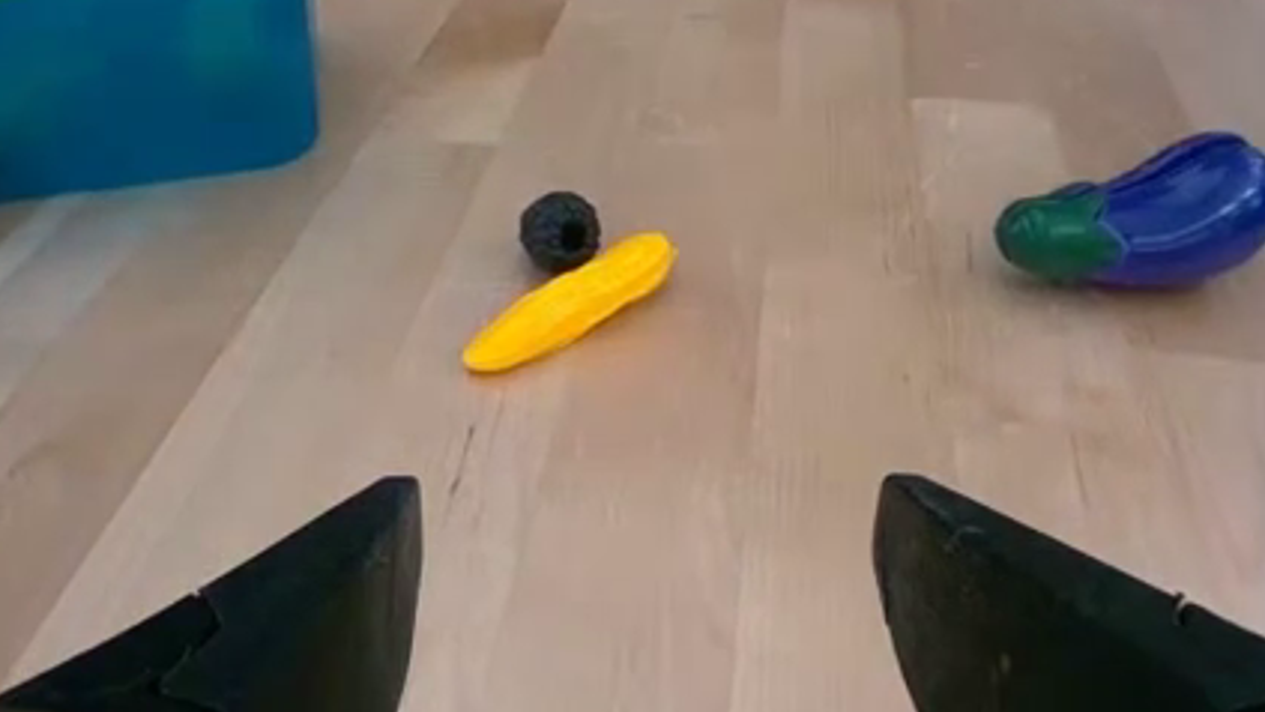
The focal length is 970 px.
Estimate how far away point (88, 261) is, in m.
0.290
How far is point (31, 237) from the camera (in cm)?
30.1
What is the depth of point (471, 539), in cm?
21.0
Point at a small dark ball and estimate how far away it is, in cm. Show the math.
Location: (557, 219)
Opposite edges: (527, 248), (597, 213)
Size in pixels = sqrt((597 - 527)^2 + (248 - 213)^2) = 78 px
Real size ≈ 2.1 cm
Distance from the camera = focal length * real size / size in pixels = 970 * 2.1 / 78 = 26.1 cm
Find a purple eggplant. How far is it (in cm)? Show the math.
Location: (1155, 228)
Opposite edges: (1126, 174), (1167, 286)
Size in pixels = sqrt((1167 - 1126)^2 + (286 - 174)^2) = 119 px
Real size ≈ 3.1 cm
Distance from the camera = focal length * real size / size in pixels = 970 * 3.1 / 119 = 25.3 cm
